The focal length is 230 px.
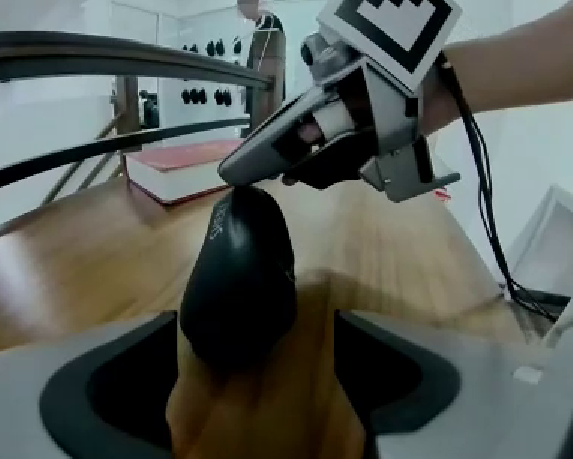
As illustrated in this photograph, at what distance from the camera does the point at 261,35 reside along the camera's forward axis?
970mm

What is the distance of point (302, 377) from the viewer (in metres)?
0.124

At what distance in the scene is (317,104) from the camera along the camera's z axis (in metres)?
0.125

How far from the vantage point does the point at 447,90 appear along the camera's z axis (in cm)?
14.1

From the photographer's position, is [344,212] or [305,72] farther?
[305,72]

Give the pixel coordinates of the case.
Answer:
(237, 279)

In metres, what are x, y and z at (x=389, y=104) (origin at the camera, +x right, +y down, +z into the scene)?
(0.064, -0.074, 0.122)

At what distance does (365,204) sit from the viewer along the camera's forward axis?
13.88 inches

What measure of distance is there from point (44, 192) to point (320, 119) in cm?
197.9

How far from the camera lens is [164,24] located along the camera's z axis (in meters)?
2.343

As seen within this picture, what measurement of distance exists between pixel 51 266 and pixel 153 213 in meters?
0.137

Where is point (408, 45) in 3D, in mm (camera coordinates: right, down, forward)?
(75, -104, 101)

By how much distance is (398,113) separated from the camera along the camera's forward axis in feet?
0.412

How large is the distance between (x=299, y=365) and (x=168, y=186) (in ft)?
0.852

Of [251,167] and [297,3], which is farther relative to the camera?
[297,3]

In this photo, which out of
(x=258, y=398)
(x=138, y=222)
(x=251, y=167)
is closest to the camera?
(x=258, y=398)

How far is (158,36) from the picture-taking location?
7.771 ft

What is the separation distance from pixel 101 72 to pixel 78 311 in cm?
47.8
